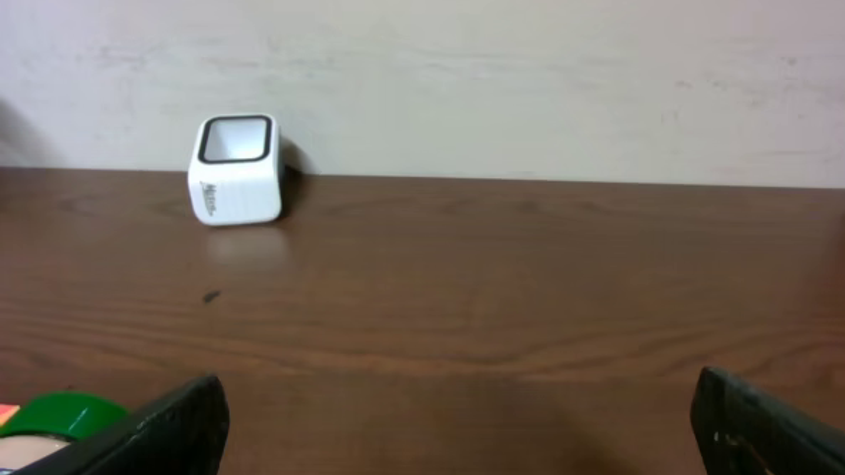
sideways alignment to the jar at [67, 415] = 17.6 cm to the left
the jar at [67, 415] up/down from approach axis (gripper frame) = 8.7 cm down
